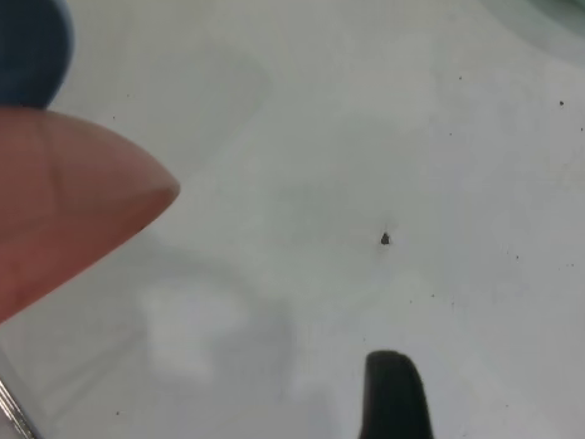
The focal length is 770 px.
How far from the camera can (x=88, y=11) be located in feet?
0.906

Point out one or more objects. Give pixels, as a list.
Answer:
- rack wire [4, 406]

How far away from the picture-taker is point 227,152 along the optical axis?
28.9cm

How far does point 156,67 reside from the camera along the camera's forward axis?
283 mm

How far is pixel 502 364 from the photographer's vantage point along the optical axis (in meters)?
0.320

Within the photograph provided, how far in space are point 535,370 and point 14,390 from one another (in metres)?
0.206

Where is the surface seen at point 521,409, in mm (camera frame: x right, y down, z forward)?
(94, 79, 321)

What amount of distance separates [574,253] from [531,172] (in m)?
0.040

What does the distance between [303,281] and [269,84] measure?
0.252ft

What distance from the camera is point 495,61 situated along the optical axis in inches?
13.19

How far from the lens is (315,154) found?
301mm

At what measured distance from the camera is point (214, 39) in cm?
29.2

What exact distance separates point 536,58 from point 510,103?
26 mm

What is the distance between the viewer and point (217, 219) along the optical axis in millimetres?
284

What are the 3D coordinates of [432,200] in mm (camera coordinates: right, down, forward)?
(57, -8, 317)

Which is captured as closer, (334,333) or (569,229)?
(334,333)

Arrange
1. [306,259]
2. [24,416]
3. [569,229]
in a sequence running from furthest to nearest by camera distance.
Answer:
1. [569,229]
2. [306,259]
3. [24,416]

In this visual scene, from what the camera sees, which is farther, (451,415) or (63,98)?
(451,415)
